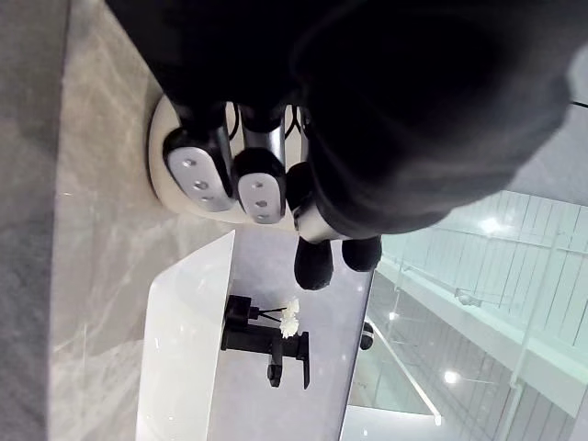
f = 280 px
(1) Tell me the distance between the camera and the point at column 559, row 40. Give it in cm. Answer in a sentence.
Solution: The point at column 559, row 40 sits about 3.9 cm away.
(2) Distance from camera: which is greater, the point at column 278, row 174 or the point at column 178, row 270? Answer in a sentence.
Solution: It would be the point at column 178, row 270.
(3) Find the distance between the point at column 244, row 203 and the camera. Give it in cm. Tell me briefly.
Solution: 10.8 cm from the camera.
(4) Give the range difference of the point at column 250, row 198 relative to the point at column 365, row 196. Give it in cm. Tell me briefly.
Solution: 4.2 cm, approximately.
(5) What's the distance from my viewpoint to the point at column 296, row 91? Give it in cm. Answer in a sentence.
Solution: I'd say 6.9 cm.
(6) How far is the point at column 244, row 203 from the point at column 278, row 174? Give it in cm. Tell me briefly.
Solution: Around 2.2 cm.
(7) Let me check the distance from the point at column 559, row 40 to the point at column 250, row 198. Give it in cm. Tell me briefly.
Solution: 8.9 cm
